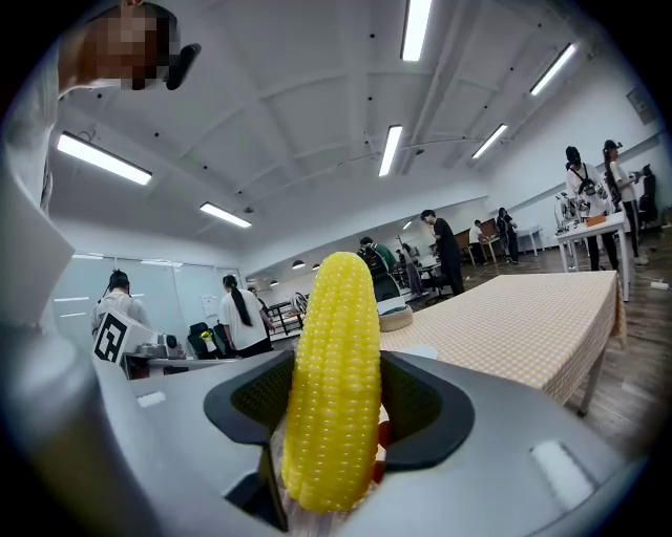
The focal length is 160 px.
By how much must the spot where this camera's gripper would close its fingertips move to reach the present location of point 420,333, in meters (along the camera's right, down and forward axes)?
(0.383, 0.219, 0.523)

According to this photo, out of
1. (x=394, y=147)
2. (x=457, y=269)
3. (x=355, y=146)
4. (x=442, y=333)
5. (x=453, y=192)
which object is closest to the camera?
(x=442, y=333)

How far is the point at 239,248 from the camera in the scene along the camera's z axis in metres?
4.343

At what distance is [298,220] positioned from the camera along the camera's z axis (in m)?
4.168

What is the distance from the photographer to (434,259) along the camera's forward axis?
3428 mm

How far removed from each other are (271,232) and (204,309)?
2.626m

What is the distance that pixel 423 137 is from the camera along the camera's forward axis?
252.1cm

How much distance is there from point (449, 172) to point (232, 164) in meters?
5.727

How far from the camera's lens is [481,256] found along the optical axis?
4113 mm

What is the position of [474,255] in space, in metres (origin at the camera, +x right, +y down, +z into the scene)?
(4.684, -0.557, 4.359)

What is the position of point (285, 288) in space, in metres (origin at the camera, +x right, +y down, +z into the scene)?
(-1.839, 0.626, 5.592)

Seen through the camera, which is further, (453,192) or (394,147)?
(453,192)

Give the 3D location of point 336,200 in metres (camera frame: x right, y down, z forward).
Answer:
(0.022, -1.930, 4.090)

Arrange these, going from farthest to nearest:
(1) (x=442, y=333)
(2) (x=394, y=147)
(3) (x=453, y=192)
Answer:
(3) (x=453, y=192), (2) (x=394, y=147), (1) (x=442, y=333)

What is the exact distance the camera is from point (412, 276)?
137.56 inches

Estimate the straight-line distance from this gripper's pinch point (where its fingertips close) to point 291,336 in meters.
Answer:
4.681

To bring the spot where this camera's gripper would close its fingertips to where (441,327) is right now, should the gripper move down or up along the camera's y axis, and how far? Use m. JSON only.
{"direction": "down", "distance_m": 0.190}

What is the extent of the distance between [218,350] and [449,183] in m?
7.029

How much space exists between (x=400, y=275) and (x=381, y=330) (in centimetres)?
508.4

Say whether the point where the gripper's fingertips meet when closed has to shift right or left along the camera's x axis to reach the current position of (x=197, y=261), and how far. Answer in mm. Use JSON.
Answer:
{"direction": "left", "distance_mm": 2958}

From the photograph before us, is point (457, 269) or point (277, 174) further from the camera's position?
point (277, 174)

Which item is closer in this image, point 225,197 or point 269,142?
point 269,142

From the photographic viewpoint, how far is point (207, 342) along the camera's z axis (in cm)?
210.3

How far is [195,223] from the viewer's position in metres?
2.891

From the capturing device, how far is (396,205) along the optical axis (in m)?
3.950

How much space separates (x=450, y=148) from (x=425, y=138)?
4.088ft

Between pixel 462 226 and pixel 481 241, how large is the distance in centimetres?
87.2
